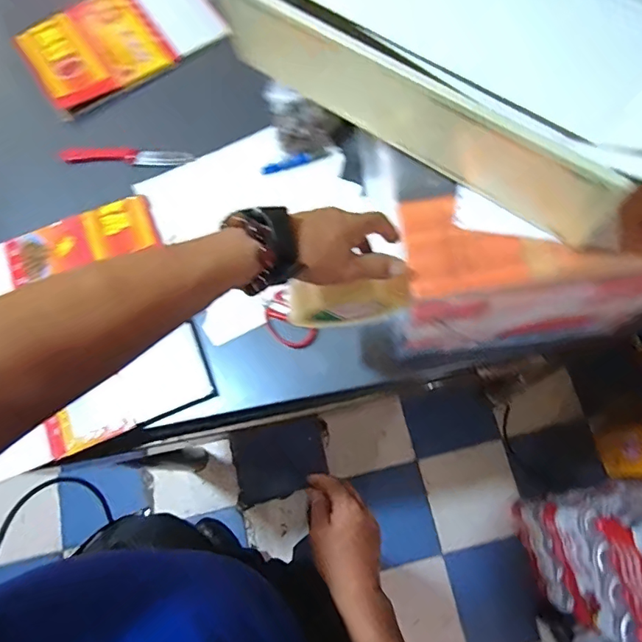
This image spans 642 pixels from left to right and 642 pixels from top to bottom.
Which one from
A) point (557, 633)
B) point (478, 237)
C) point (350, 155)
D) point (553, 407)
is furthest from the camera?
point (553, 407)

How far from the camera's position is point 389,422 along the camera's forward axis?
1.366 meters

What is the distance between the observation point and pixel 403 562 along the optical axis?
4.077 feet

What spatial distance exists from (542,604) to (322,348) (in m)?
0.941

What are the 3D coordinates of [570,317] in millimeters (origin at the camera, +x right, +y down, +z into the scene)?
(286, -4, 535)

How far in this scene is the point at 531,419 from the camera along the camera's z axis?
4.369 ft

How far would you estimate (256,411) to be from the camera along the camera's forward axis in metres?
0.647

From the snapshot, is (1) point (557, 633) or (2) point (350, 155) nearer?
(2) point (350, 155)

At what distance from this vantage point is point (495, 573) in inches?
46.59

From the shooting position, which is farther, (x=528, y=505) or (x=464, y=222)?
(x=528, y=505)

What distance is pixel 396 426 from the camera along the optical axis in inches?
53.56

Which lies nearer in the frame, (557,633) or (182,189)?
(182,189)

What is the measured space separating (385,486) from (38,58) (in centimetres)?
120.0

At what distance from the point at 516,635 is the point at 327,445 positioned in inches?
25.74

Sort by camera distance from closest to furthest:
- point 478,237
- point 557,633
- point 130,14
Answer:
point 478,237, point 130,14, point 557,633

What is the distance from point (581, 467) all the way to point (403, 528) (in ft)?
1.873

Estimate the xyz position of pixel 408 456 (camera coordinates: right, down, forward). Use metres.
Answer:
(0.249, 0.380, 1.332)

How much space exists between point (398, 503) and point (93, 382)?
1139mm

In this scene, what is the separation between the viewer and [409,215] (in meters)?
0.469

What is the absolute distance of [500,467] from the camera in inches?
48.62

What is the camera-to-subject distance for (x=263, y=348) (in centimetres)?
74.2

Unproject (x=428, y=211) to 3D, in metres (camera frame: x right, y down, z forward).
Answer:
(0.105, -0.106, 0.464)

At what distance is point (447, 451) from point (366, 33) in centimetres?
111.5
